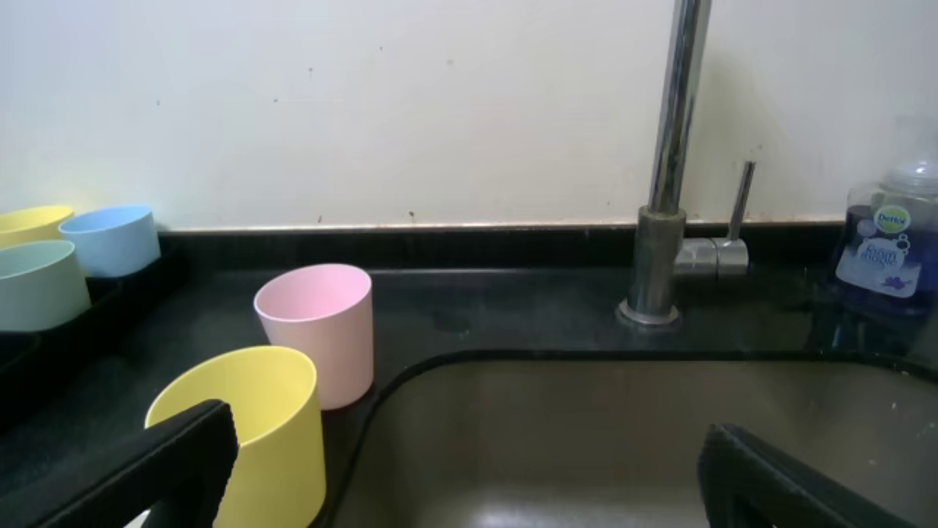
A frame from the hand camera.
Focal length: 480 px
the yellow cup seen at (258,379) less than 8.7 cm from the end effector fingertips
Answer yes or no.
no
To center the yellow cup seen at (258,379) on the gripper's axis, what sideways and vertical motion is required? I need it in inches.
left by 4.8 in / down by 4.3 in
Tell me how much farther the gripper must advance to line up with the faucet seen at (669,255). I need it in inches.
approximately 11.3 in
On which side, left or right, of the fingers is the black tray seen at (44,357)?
left
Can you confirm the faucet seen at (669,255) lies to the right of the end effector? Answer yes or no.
yes
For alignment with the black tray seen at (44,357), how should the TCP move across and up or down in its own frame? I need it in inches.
left by 12.7 in / down by 6.0 in
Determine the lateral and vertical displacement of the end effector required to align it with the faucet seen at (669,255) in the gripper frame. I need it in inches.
right by 6.4 in / down by 4.0 in
